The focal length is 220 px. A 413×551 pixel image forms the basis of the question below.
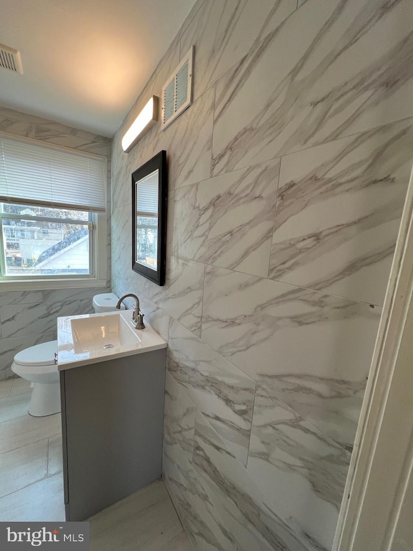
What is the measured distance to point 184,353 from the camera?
109 cm

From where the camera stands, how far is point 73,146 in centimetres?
216

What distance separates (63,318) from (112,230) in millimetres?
1188

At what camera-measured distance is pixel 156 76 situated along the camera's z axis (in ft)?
4.31

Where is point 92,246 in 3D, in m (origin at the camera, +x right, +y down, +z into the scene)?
(-1.26, -0.32, 2.44)

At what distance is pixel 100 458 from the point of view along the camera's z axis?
1170 millimetres

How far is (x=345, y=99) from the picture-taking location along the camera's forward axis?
0.46m

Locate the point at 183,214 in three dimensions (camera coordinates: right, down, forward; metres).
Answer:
(-0.11, -0.30, 1.06)

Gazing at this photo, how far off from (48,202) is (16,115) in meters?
0.73

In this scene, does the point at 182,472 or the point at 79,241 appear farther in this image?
the point at 79,241

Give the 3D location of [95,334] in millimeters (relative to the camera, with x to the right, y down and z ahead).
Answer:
(-787, 415, 1553)

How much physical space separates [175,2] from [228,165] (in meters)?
0.86

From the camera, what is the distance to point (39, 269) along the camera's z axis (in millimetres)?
2209

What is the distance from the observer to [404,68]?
1.24 ft

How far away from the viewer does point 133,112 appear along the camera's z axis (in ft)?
5.61

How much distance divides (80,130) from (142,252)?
162 centimetres

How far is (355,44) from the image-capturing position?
0.44m

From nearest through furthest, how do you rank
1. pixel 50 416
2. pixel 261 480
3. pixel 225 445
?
1. pixel 261 480
2. pixel 225 445
3. pixel 50 416

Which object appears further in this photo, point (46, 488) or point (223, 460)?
point (46, 488)

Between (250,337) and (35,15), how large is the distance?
1.77 meters

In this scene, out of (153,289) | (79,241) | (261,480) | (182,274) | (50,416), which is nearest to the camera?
(261,480)

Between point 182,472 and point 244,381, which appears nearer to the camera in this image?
point 244,381

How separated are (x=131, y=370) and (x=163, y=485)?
81cm
